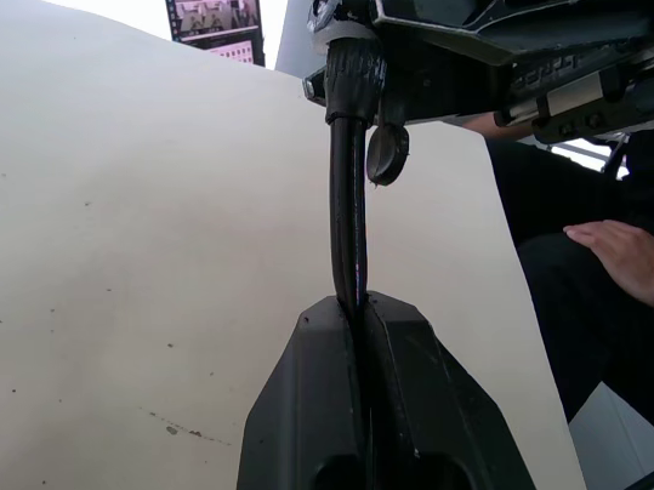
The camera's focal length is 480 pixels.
How far off is the hose at pixel <345, 212> from whoever took this picture? Write numbers in words. Nine centimetres
What's the depth to point <411, 352>? Write numbers in words. Seven centimetres
Quick one: point <354, 193> nearer the lens than point <607, 262>? Yes
Find the distance between point <496, 446> and the camera. Write numbers in words. Six centimetres
What is the distance between the camera and point <52, 291>? Write numbers in words. Twenty centimetres
If you stretched a string from the hose at pixel <345, 212> straight to point <496, 446>, how long would it be? Write numbers in words. Five centimetres
camera to point <643, 7> distance pls
Write numbers in words. Ten centimetres
Work out how far point <403, 154> is from the camera's viewpoint. Write numbers in words. Ten centimetres
